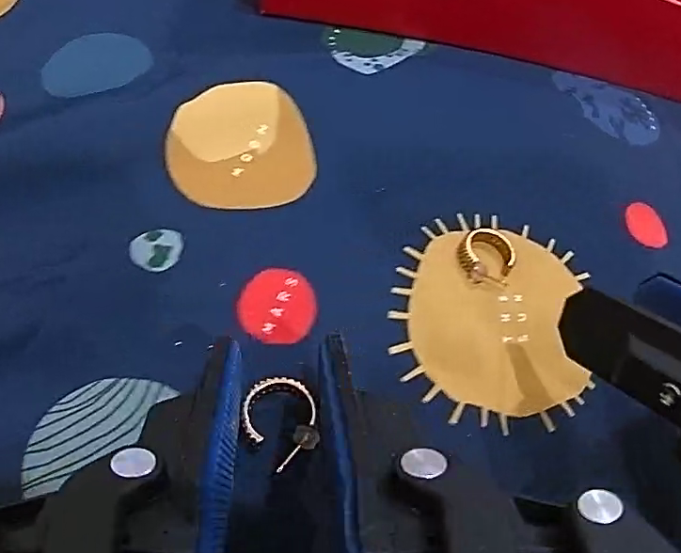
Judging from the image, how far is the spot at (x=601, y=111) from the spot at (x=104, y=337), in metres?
0.204
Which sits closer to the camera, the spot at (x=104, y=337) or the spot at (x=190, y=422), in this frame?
spot at (x=190, y=422)
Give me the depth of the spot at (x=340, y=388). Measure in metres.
0.102
